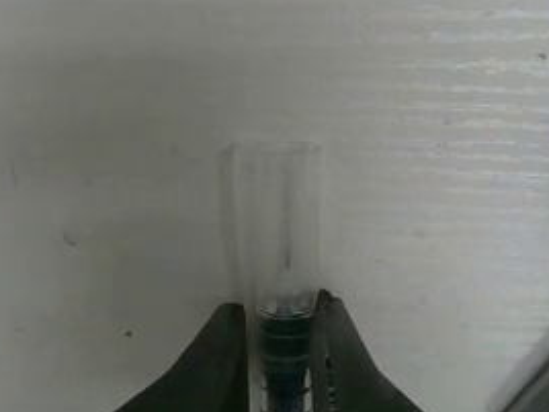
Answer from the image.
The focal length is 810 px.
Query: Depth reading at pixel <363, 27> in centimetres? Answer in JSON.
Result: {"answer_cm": 13.3}
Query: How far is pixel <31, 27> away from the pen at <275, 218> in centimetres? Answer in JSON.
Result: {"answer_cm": 5.2}
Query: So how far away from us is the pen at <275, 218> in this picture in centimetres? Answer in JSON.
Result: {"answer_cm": 14.4}
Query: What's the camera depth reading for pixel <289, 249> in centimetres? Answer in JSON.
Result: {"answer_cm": 14.5}
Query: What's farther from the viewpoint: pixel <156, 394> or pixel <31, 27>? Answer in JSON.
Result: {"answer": "pixel <31, 27>"}
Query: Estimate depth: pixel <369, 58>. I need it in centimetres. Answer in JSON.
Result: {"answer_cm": 13.5}
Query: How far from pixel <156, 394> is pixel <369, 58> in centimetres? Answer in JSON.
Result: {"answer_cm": 6.7}
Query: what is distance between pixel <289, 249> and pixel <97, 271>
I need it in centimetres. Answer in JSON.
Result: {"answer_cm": 3.5}
